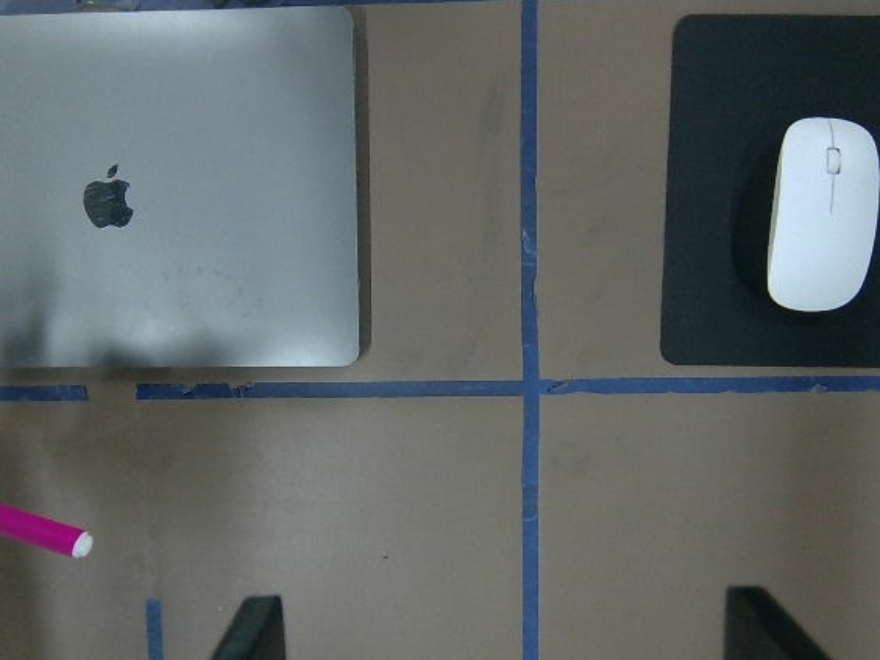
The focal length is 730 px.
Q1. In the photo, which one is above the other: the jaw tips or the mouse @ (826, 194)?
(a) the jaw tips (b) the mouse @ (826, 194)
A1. b

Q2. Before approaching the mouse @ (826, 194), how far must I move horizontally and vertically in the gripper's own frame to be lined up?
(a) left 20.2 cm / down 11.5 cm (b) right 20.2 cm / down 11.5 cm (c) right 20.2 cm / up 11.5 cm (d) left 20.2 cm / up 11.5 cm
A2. c

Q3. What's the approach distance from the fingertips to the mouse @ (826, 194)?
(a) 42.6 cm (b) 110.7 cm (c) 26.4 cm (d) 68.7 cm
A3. c

